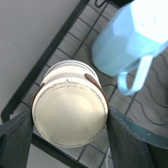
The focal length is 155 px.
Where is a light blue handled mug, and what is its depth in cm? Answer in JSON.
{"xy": [134, 35], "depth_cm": 16.8}
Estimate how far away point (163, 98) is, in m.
0.28
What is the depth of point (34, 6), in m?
0.29
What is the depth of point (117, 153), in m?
0.11
